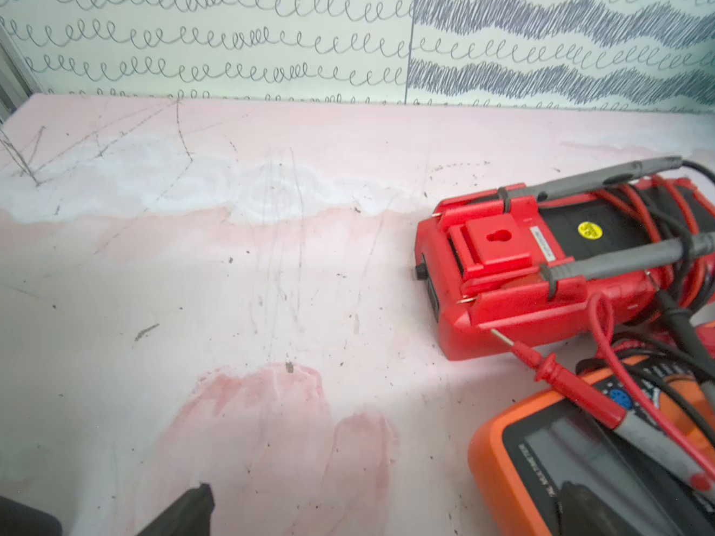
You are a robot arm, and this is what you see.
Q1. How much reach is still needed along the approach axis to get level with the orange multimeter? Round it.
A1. 3 centimeters

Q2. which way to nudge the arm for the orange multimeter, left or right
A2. right

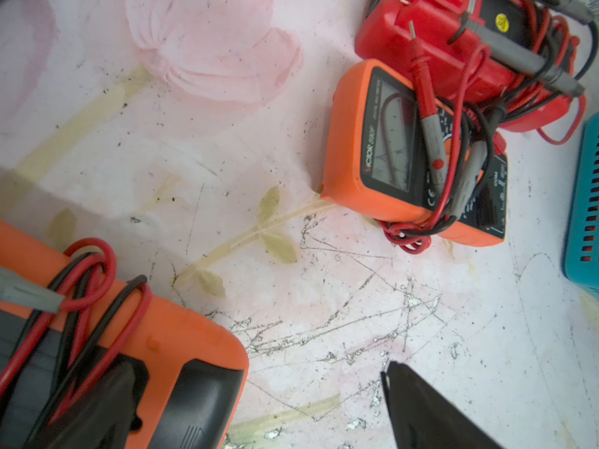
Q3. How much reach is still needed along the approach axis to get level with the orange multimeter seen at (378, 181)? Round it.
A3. 8 centimeters

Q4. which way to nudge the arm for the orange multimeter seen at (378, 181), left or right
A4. right

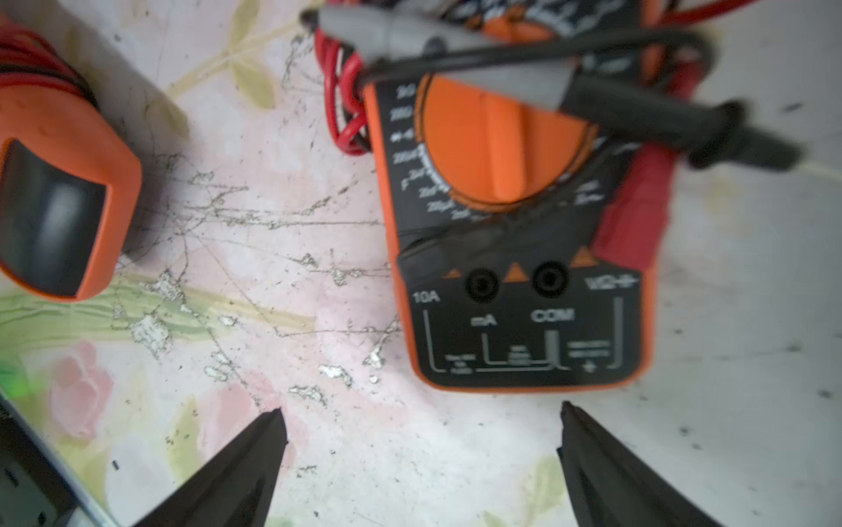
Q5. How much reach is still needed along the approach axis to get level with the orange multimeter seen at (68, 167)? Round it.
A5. 5 centimeters

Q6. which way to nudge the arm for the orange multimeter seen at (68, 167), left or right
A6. left

